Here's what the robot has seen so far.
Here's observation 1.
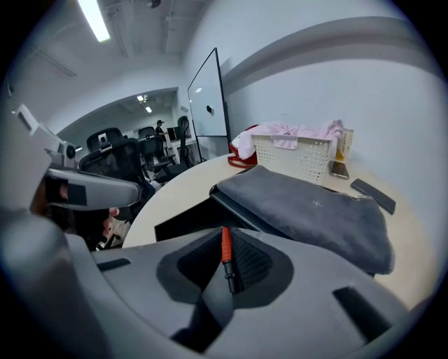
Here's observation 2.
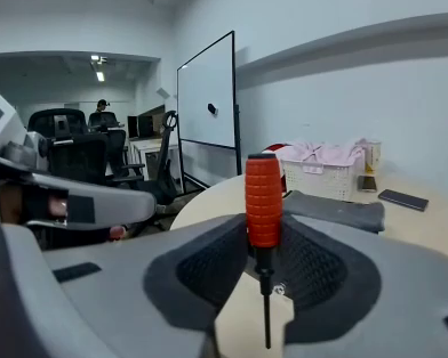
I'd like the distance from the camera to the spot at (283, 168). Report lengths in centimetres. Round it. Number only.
60

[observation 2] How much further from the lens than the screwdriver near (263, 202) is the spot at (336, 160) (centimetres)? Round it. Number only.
46

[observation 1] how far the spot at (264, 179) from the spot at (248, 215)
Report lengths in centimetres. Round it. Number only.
8

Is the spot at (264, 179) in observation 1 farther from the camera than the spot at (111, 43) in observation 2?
no

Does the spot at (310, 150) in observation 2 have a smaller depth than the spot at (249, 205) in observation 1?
no

